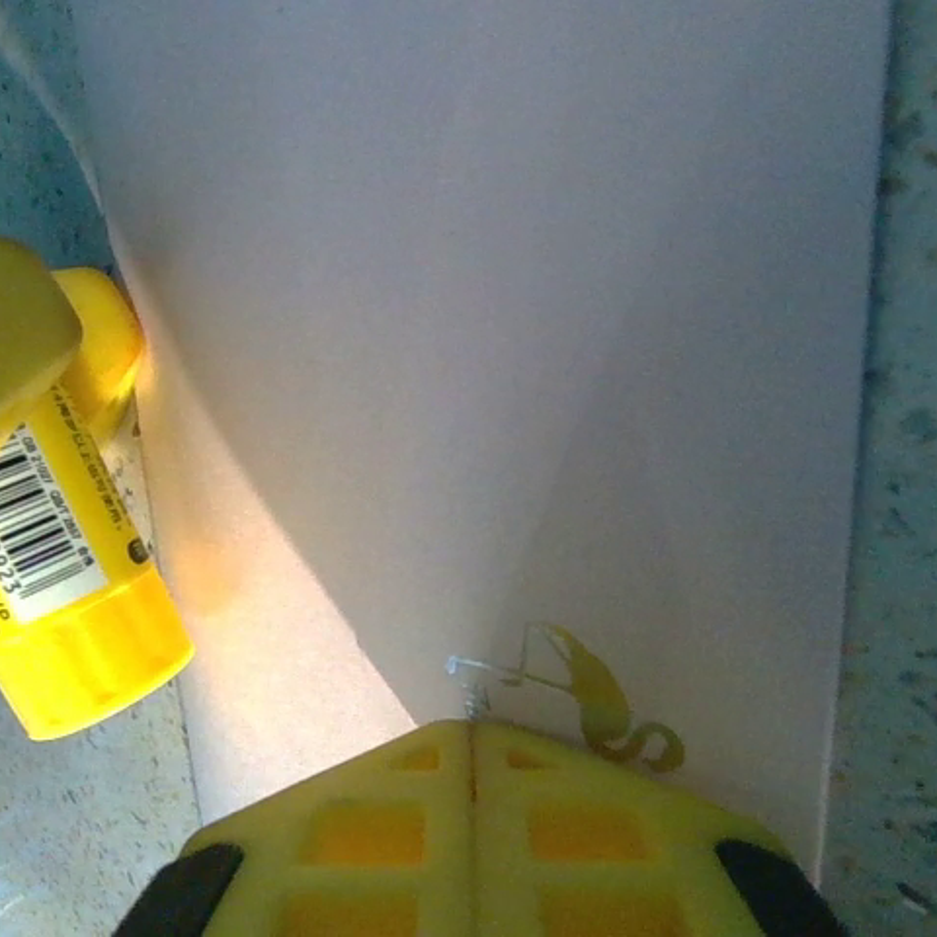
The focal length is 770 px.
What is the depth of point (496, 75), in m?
0.071
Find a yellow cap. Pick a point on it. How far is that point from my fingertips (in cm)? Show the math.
Where the fingertips would meet: pixel (476, 760), depth ≈ 9.3 cm
Yellow cap: pixel (69, 672), depth ≈ 9.9 cm
Forward = object depth − fingertip depth = 9.9 − 9.3 = 0.6 cm
Right of the fingertips ≈ -5.3 cm
Down from the fingertips ≈ -0.9 cm
Distance = √(forward² + right² + down²) = √(0.6² + (-5.3)² + (-0.9)²) = 5.4 cm
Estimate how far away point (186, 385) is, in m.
0.117
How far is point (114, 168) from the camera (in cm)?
11.5
